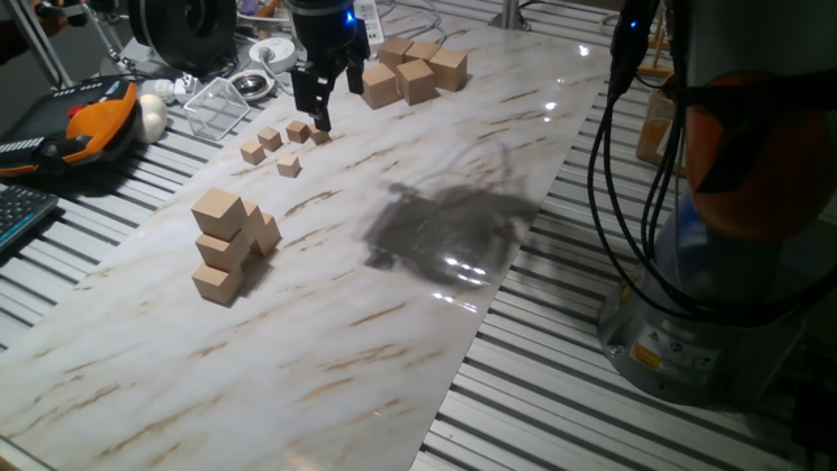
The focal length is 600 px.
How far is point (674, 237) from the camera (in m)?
0.69
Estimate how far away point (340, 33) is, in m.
0.72
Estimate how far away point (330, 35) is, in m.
0.72
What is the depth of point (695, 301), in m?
0.66
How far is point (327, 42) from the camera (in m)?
0.72
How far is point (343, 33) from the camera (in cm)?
72.4
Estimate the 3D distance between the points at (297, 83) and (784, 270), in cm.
59.6
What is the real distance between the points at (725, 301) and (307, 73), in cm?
54.1
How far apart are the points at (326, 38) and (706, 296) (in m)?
0.53
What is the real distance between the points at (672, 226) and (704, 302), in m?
0.09
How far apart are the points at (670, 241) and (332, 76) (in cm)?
45.5
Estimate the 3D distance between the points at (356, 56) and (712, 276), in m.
0.51
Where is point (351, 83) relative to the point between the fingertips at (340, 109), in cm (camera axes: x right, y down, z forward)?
1.3, -4.1, 1.6
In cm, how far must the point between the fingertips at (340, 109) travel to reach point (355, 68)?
5.9
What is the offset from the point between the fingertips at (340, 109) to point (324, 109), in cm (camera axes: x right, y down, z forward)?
-1.3, 1.2, -5.7
